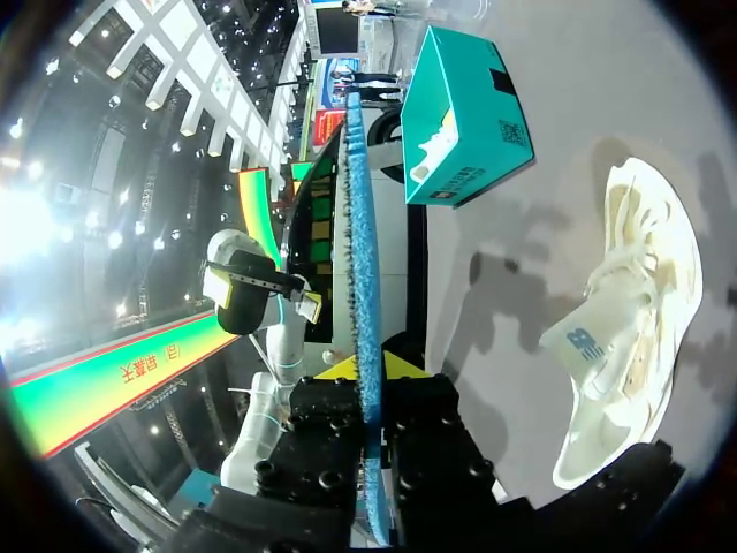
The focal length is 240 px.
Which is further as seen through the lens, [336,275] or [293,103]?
[293,103]

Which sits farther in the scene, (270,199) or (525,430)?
(270,199)

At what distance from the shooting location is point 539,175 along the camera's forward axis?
293 millimetres

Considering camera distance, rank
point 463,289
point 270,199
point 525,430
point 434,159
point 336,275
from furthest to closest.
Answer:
point 270,199, point 336,275, point 463,289, point 434,159, point 525,430

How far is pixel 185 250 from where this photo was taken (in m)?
4.599

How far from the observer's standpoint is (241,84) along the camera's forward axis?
5.242 metres

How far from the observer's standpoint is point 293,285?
0.307 m

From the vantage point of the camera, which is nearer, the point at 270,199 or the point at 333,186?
the point at 333,186

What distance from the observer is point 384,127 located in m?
2.572

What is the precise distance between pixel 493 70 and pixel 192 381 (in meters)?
7.044

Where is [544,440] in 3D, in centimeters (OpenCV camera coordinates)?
(26.1, 26.9, 22.9)

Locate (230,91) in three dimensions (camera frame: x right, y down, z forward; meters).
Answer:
(-4.196, -5.103, 4.898)

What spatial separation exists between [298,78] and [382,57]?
4.386 m

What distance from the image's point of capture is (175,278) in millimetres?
4278

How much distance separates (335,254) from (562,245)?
2.340m

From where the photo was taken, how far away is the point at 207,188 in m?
5.141

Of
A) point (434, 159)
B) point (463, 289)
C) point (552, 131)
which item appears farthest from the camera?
point (463, 289)

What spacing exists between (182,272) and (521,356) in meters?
6.350

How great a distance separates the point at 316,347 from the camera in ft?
8.482

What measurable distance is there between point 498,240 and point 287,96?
354.10 inches

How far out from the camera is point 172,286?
13.670ft

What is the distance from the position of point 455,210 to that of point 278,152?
24.984ft

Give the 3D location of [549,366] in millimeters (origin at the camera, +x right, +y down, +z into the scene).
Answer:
(258, 149, 265)
